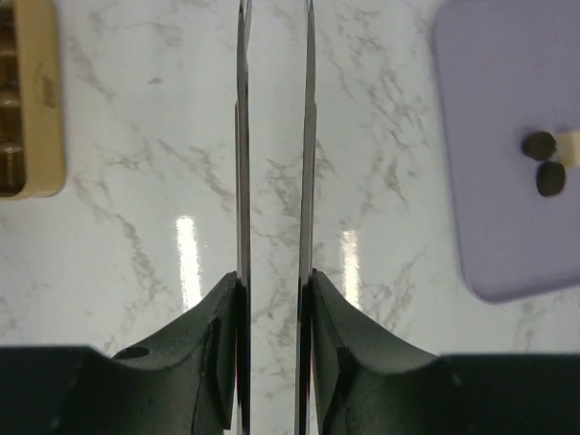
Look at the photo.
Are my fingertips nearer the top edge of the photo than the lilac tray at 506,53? no
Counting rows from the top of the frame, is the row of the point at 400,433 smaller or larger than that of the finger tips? larger
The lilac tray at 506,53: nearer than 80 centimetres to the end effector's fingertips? yes
